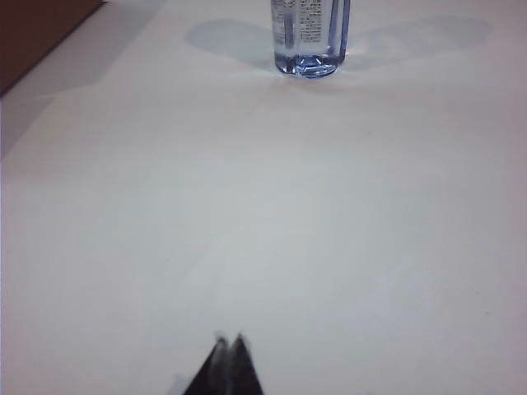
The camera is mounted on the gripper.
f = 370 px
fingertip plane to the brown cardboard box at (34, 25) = 32.2 centimeters
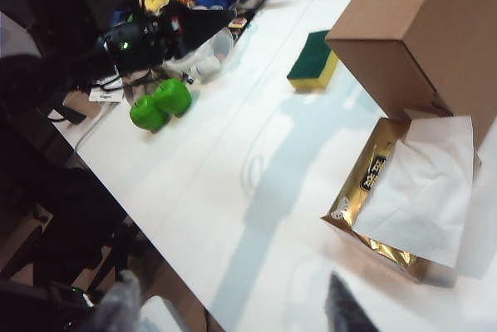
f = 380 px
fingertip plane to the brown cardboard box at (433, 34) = 24.4 centimeters
